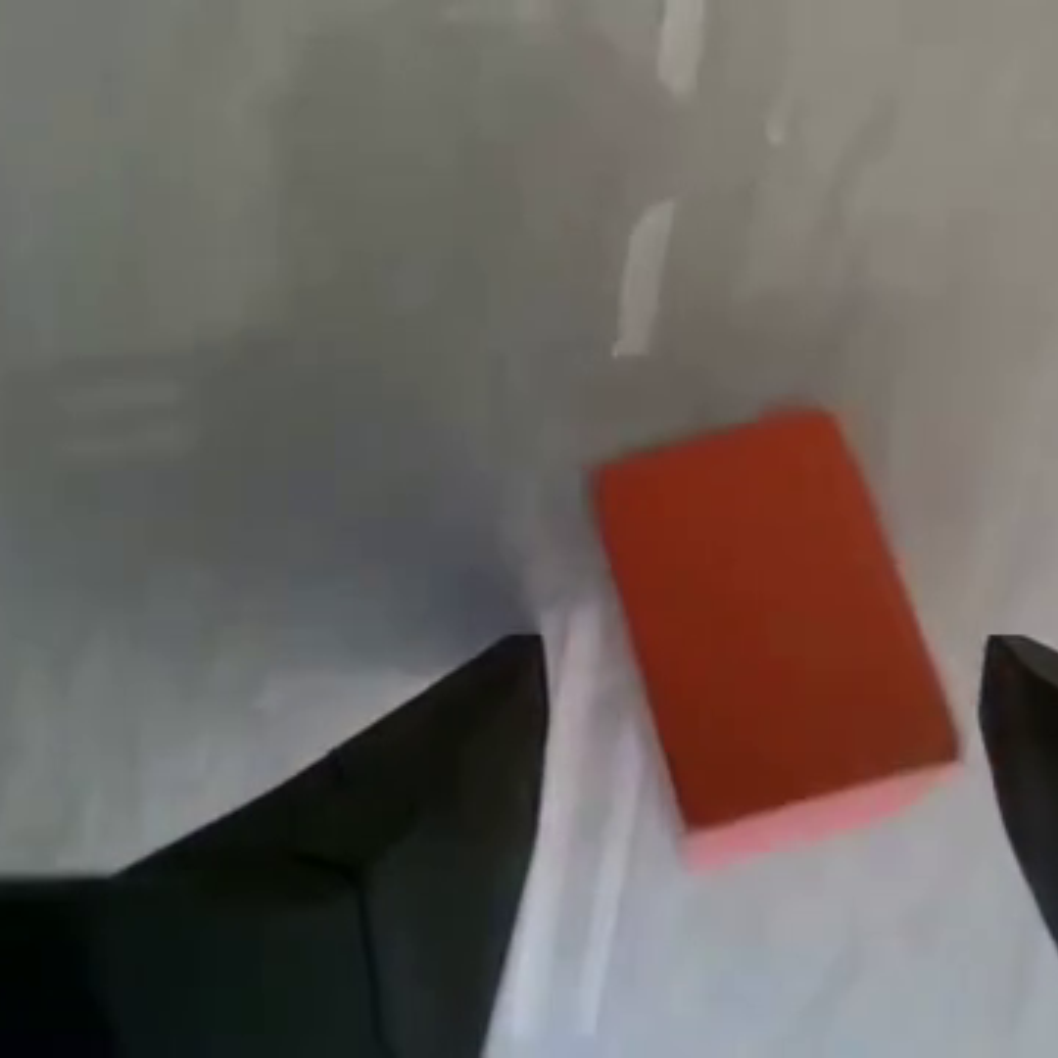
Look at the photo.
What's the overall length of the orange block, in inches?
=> around 1.8 in
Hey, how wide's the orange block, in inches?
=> around 1.2 in
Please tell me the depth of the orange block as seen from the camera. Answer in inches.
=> around 4.1 in
